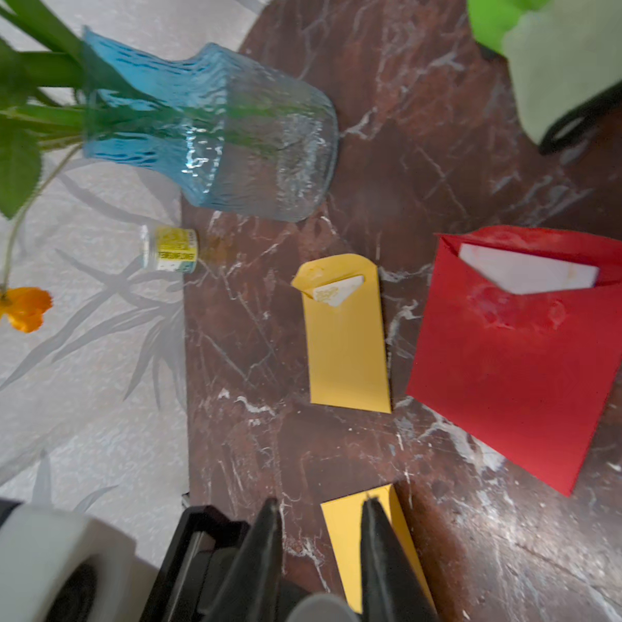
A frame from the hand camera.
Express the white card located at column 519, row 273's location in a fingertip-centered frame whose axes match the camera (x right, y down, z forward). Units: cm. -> (11.1, -7.1, 10.0)
